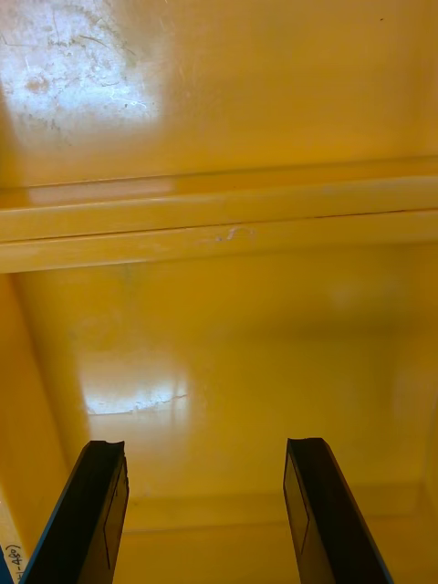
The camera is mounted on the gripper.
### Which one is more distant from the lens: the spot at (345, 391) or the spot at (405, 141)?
spot at (345, 391)

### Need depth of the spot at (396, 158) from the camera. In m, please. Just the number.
0.213

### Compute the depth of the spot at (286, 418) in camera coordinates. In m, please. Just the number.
0.279

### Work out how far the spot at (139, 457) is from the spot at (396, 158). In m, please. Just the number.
0.288

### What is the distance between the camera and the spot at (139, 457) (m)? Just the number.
0.293

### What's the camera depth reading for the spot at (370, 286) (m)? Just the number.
0.241

